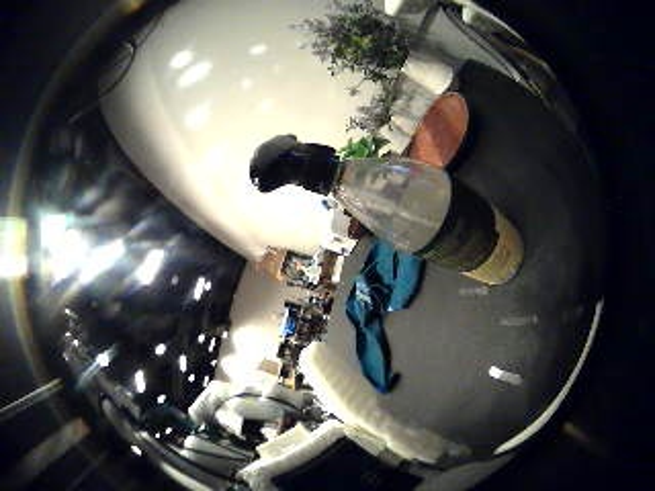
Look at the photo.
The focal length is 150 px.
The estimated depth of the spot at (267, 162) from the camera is 9.2 centimeters.
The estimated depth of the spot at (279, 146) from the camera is 10.1 centimeters.
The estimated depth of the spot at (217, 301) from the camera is 471.2 centimeters.
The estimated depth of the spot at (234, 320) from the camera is 520.8 centimeters.
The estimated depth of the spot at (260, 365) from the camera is 423.7 centimeters.
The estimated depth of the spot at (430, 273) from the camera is 26.2 centimeters.
